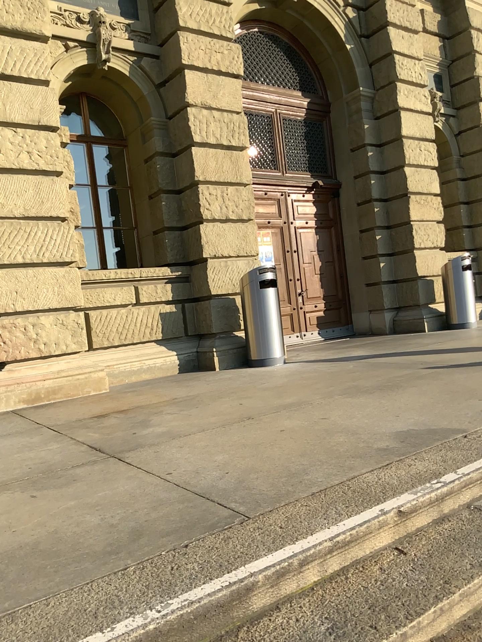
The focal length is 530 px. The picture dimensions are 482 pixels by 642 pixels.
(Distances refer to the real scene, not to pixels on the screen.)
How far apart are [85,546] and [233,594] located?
23.6 inches

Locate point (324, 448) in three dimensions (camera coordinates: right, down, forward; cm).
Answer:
(43, 69, 272)

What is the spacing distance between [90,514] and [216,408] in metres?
1.98

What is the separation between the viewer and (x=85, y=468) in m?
2.78

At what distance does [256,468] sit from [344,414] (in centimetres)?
114

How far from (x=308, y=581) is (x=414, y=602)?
1.05ft

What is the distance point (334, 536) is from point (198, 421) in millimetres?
1961

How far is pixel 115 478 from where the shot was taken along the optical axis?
2.57 m

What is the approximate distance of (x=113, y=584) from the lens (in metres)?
1.57

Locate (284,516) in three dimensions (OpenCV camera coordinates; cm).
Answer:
(16, 73, 192)

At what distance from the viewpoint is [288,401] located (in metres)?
4.13

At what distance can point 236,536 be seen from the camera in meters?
1.81

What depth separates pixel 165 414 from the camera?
160 inches

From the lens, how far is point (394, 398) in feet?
12.6

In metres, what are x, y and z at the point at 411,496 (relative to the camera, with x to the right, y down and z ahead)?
(0.65, 0.69, 2.02)

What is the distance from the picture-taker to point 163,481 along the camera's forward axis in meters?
2.47

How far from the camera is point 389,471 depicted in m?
2.27
